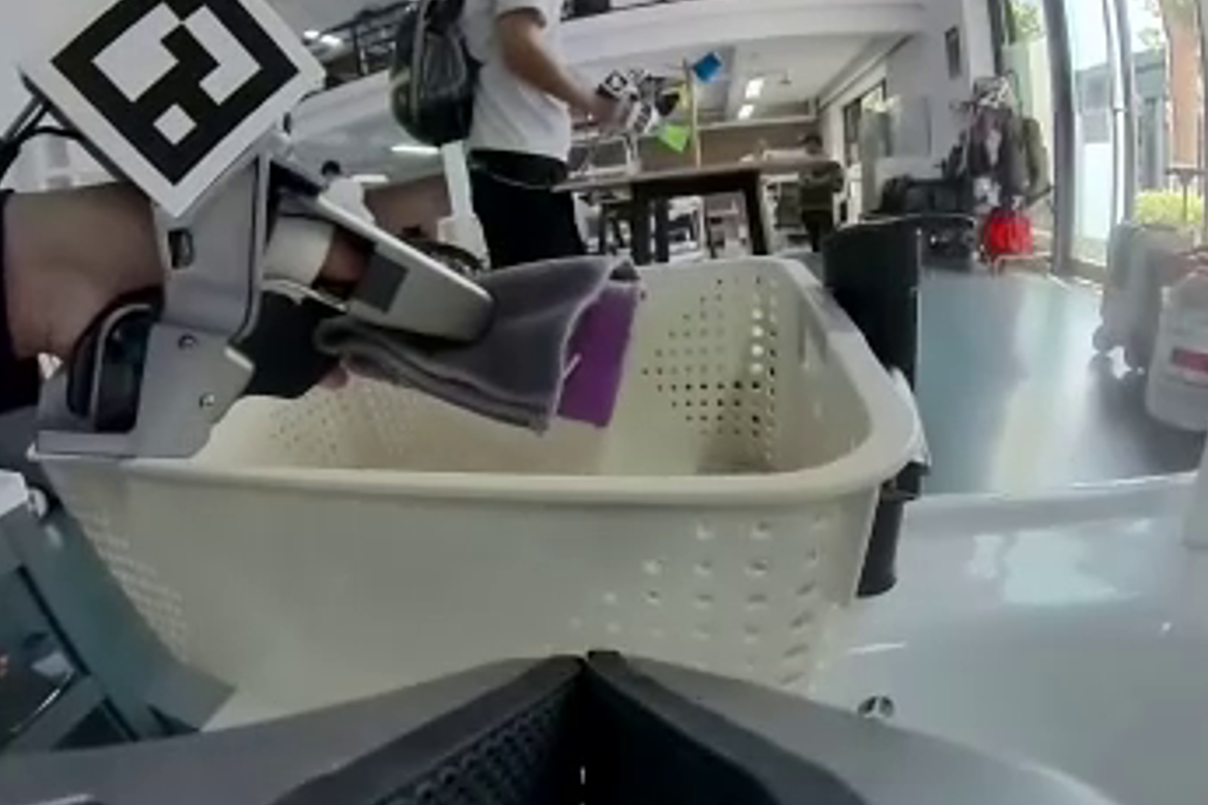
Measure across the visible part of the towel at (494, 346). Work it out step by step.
Actual size ≈ 13.3 cm
Endpoints: (335, 356), (628, 339)
Apparent size = sqrt((628 - 335)^2 + (356 - 339)^2) = 293 px
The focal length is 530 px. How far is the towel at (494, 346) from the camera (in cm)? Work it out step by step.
Depth = focal length * actual size / apparent size = 530 * 13.3 / 293 = 24.1 cm
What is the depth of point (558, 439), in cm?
37.3
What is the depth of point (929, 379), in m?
1.787
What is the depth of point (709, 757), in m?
0.069
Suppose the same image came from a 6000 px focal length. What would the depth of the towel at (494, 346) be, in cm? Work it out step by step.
Depth = focal length * actual size / apparent size = 6000 * 13.3 / 293 = 272.4 cm
